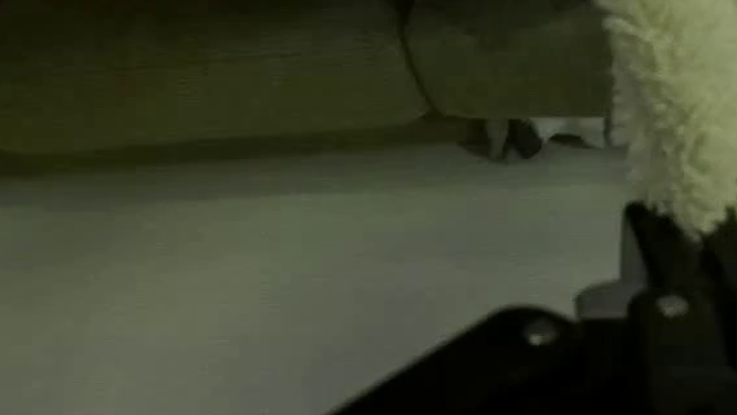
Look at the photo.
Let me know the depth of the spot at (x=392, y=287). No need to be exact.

About 98cm

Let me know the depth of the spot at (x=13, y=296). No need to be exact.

About 118cm

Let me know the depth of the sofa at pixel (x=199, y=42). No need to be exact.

About 99cm

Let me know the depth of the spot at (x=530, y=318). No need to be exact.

About 12cm

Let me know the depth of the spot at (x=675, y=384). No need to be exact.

About 10cm

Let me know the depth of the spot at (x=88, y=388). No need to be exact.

About 104cm

